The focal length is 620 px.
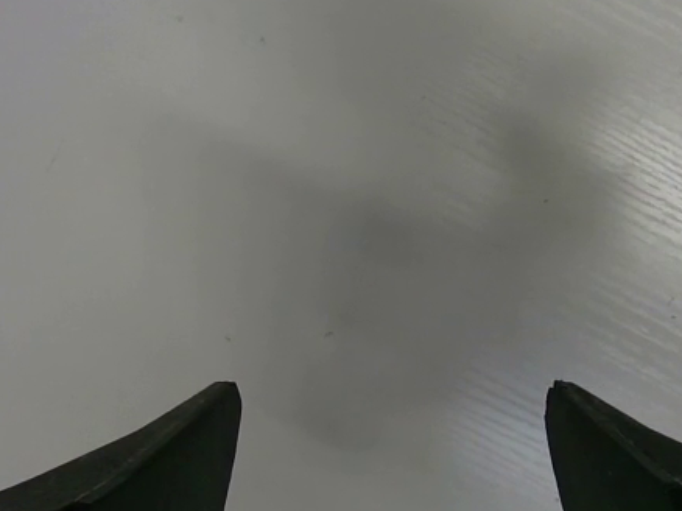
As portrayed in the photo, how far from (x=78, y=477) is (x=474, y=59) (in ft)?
0.523

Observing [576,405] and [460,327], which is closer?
[576,405]

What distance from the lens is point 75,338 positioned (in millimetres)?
260

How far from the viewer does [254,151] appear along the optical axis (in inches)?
8.67

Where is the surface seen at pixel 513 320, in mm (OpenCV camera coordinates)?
(59, 22, 203)

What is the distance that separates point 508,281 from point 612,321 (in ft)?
0.121

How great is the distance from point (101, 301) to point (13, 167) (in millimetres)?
61

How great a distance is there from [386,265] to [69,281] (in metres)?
0.131

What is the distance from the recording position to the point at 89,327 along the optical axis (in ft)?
0.842

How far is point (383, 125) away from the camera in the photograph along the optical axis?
20.5cm

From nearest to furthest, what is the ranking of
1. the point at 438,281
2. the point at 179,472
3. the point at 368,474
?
the point at 179,472
the point at 438,281
the point at 368,474

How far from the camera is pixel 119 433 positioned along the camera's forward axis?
26.3cm

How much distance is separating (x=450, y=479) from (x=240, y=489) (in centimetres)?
8.9

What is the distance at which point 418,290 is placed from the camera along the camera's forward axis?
21.2cm

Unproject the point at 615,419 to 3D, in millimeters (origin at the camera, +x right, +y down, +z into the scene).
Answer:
(51, 30, 107)

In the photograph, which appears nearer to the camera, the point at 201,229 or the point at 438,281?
the point at 438,281

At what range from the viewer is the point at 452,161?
200 mm

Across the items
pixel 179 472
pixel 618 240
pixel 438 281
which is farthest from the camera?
pixel 438 281

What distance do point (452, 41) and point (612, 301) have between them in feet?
0.319

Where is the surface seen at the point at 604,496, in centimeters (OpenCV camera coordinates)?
(4.6, 4.2, 10.1)

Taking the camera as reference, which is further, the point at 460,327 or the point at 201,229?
the point at 201,229

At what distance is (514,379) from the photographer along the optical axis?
0.207 m

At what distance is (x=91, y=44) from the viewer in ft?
0.759
